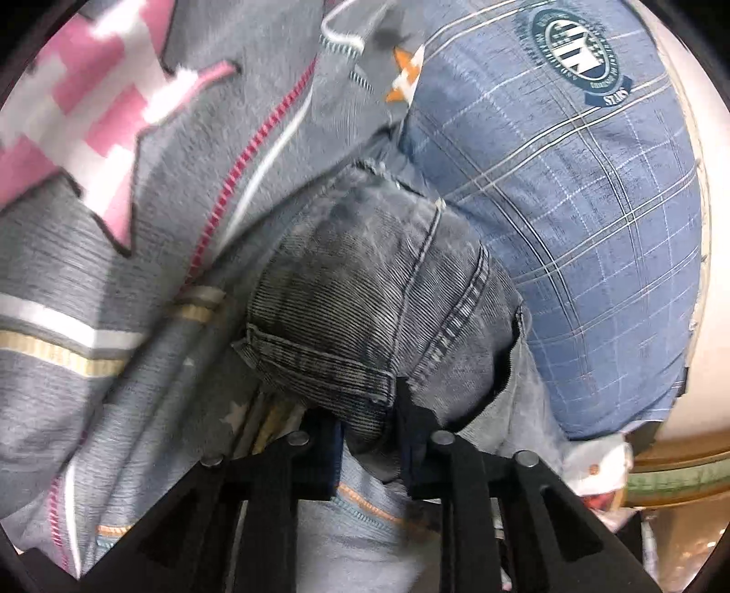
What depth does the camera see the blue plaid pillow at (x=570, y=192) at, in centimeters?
25.5 cm
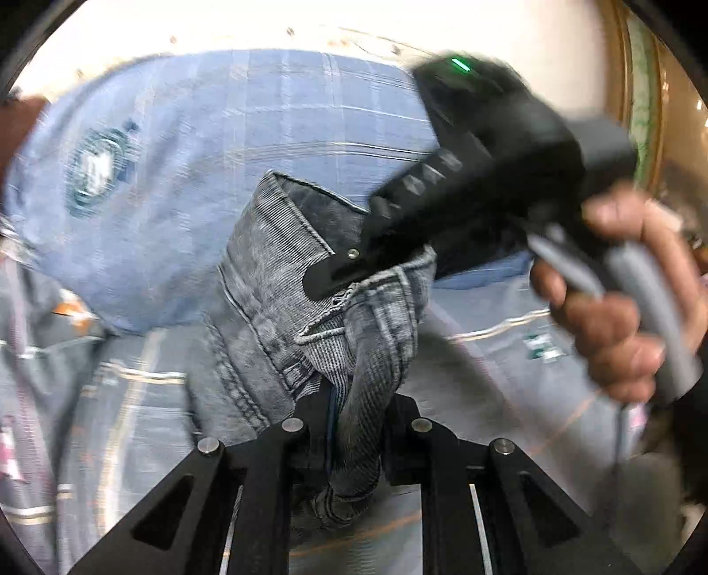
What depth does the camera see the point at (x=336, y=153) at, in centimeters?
40.4 cm
